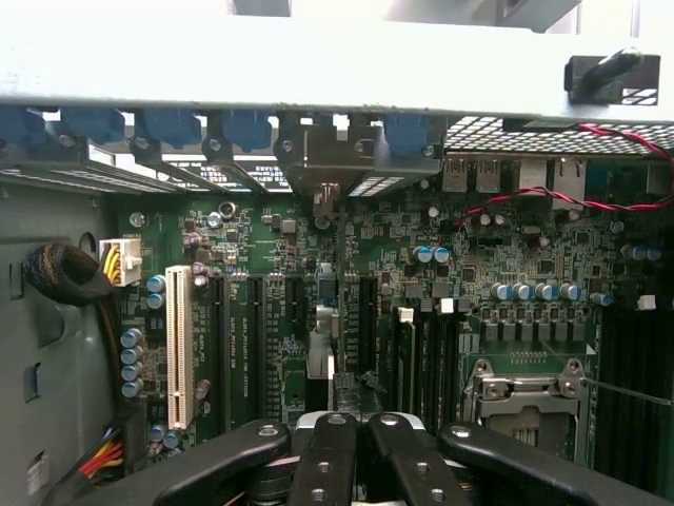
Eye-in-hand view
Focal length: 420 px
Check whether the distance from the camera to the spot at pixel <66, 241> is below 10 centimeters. No.
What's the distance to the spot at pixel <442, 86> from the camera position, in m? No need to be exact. 0.08
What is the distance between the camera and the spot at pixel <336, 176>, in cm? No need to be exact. 13
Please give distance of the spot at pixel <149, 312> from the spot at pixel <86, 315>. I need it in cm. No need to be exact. 3
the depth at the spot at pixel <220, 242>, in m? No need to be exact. 0.23
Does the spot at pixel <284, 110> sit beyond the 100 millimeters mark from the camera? No.
